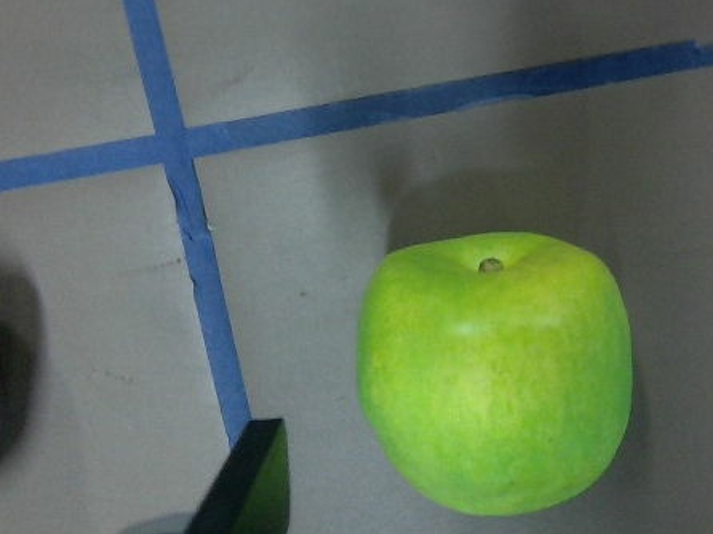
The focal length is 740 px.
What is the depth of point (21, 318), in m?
0.251
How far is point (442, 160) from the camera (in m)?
0.247
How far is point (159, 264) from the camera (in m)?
0.249
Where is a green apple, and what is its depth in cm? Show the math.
Pixel: (496, 349)
Edge pixels: (358, 373), (632, 373)
Apparent size = 632 - 358 = 274 px
Actual size ~ 7.4 cm
Depth = focal length * actual size / apparent size = 740 * 7.4 / 274 = 20.0 cm
